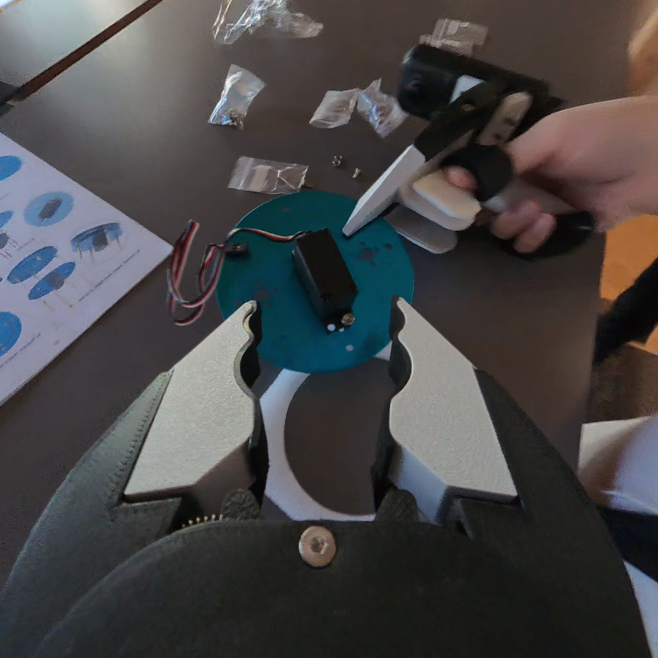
Q: closer one? the spot at pixel (394, 408) / the spot at pixel (490, 83)
A: spot at pixel (394, 408)
Q: What's the camera depth reading for the spot at pixel (135, 385) in m? Roughly is fine. Number only.
A: 0.20
Q: Which sits further from the lens, the spot at pixel (629, 451) or the spot at pixel (184, 506)?
A: spot at pixel (629, 451)
Q: I'd like the distance from the camera to the spot at pixel (102, 345). I need it in m. Roughly is fine. Number only.
A: 0.22
Q: How much distance separates the camera from the spot at pixel (355, 29) in m? Roughly is fine. Number only.
A: 0.39
